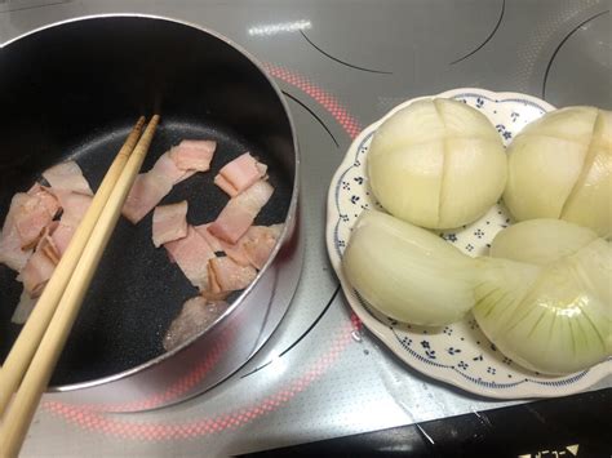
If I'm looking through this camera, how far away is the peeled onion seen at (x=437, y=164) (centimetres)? 44.2 cm
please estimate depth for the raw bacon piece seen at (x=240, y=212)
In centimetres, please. 50.7 cm
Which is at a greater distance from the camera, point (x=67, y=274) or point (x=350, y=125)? point (x=350, y=125)
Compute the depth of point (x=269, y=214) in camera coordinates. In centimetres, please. 51.8 cm
